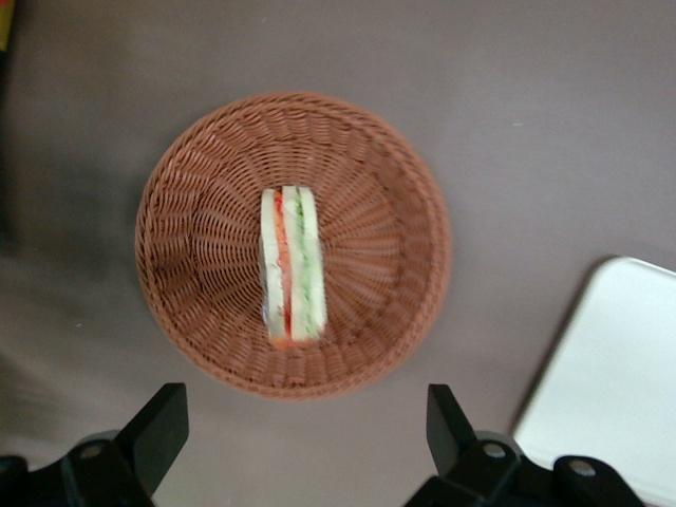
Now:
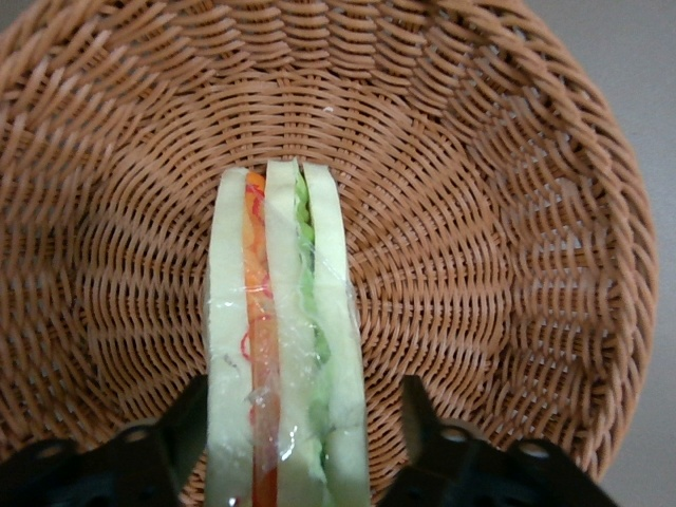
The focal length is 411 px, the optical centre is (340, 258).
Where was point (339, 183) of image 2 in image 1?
[316, 192]
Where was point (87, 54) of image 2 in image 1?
[206, 145]
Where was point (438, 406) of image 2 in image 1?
[369, 300]
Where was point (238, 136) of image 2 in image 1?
[268, 172]
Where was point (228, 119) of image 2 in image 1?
[263, 164]
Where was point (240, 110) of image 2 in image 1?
[268, 160]
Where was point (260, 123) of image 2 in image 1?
[278, 166]
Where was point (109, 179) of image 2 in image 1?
[207, 193]
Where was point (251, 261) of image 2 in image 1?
[278, 230]
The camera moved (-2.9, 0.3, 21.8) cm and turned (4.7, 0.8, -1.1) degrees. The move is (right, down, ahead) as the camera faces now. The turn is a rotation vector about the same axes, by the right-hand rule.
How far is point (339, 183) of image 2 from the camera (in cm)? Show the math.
Match in image 1: (316, 192)
Lens distortion: small
Corrected for the turn = (316, 192) rotated by (-4.7, -0.8, 1.1) degrees = (311, 226)
Shift in y = 226 − 183 = 43 px
Pixels from centre = 226 − 258 = -32 px
Depth = (focal length × move down − pixels from centre × move ahead) / shift = (411 × 0.3 − (-32) × 21.8) / 43 = (123.3 − (-697.6)) / 43 = 820.9 / 43 = 19.1 cm
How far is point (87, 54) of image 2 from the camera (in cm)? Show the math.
Match in image 1: (206, 145)
Lens distortion: small
Corrected for the turn = (206, 145) rotated by (-4.7, -0.8, 1.1) degrees = (204, 178)
Shift in y = 178 − 54 = 124 px
Pixels from centre = 178 − 258 = -80 px
Depth = (focal length × move down − pixels from centre × move ahead) / shift = (411 × 0.3 − (-80) × 21.8) / 124 = (123.3 − (-1744)) / 124 = 1867.3 / 124 = 15.1 cm
